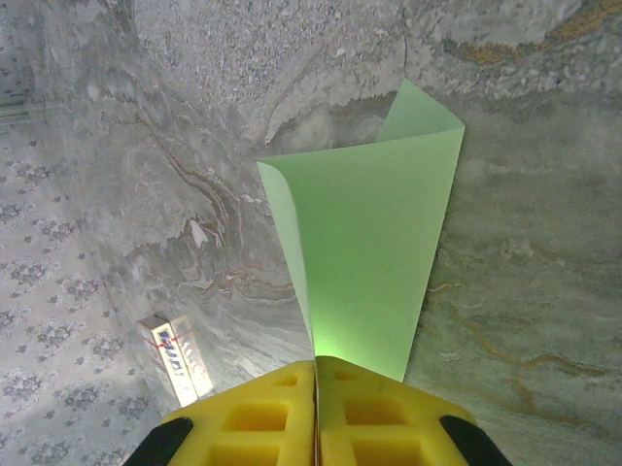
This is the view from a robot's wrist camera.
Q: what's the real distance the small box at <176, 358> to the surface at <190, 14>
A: About 32.0 centimeters, straight-line.
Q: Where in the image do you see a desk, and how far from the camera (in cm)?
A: <525, 291>, 9.0 centimeters
